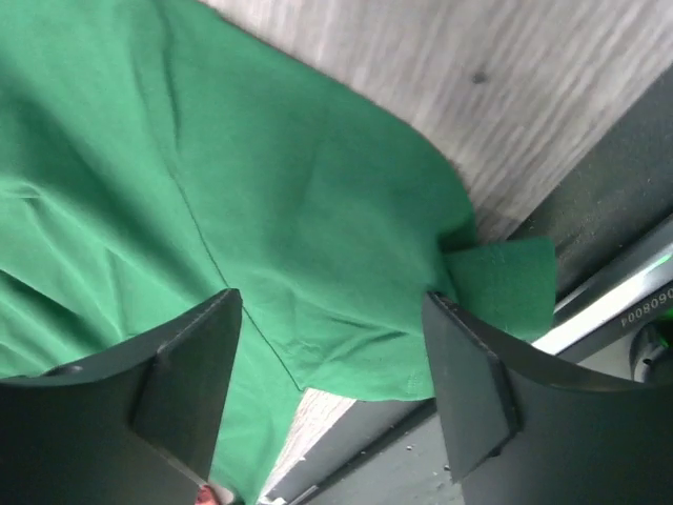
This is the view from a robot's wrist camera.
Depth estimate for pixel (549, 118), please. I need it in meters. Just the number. 0.115
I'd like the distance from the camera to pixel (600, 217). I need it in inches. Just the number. 5.7
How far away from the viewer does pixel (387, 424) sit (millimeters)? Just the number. 279
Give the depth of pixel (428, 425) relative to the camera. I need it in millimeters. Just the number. 246
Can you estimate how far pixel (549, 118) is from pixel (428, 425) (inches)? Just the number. 7.6
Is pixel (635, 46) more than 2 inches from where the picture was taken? yes
